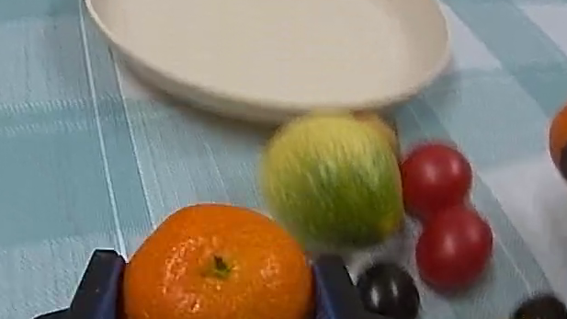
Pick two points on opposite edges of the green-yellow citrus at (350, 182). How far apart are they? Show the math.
Physical span ≈ 5.8 cm
Opposite edges: (260, 192), (400, 177)
Apparent span = √((400 - 260)² + (192 - 177)²) = 141 px
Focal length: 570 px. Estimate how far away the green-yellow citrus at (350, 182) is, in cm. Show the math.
Depth = focal length × physical span / apparent span = 570 × 5.8 / 141 = 23.4 cm
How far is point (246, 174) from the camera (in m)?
0.279
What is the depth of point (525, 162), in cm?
30.2
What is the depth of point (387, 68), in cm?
34.0
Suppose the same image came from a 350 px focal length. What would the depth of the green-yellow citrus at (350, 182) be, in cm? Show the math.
Depth = focal length × physical span / apparent span = 350 × 5.8 / 141 = 14.4 cm
